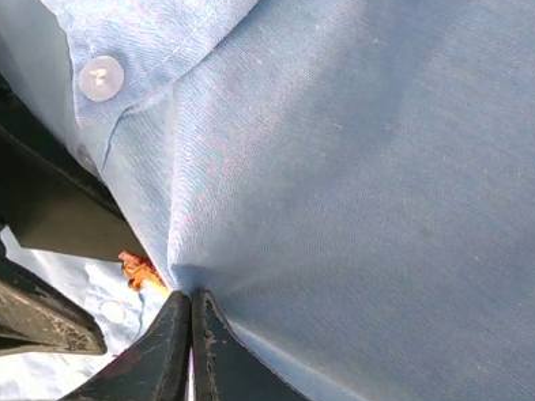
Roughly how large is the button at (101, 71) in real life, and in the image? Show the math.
Actual size ≈ 1.2 cm
Opposite edges: (101, 56), (101, 101)
Apparent size = 101 - 56 = 45 px
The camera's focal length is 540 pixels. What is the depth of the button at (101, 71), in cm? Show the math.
Distance from the camera = focal length * actual size / apparent size = 540 * 1.2 / 45 = 14.4 cm
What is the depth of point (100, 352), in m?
0.165
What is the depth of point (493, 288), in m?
0.118
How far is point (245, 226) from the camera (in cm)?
13.9
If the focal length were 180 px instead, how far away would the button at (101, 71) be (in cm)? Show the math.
Distance from the camera = focal length * actual size / apparent size = 180 * 1.2 / 45 = 4.8 cm
